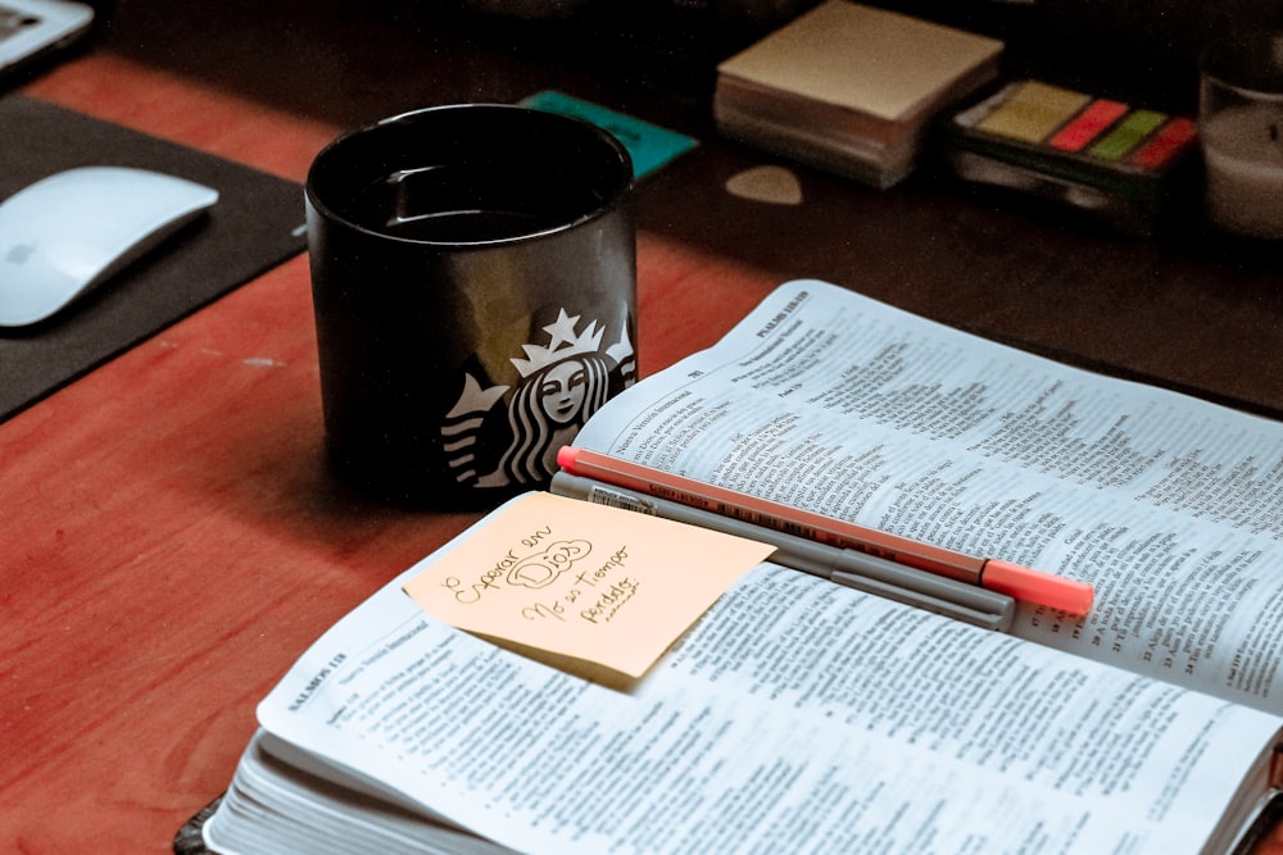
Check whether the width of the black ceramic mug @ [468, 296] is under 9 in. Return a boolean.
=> true
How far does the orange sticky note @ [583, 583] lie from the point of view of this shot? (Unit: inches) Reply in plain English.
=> I'd estimate 24.8 in.
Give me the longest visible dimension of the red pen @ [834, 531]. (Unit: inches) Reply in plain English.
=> About 5.7 in, I think.
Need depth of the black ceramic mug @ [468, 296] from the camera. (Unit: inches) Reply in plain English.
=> 25.8 in.
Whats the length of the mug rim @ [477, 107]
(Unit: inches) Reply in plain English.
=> 3.6 in end to end.
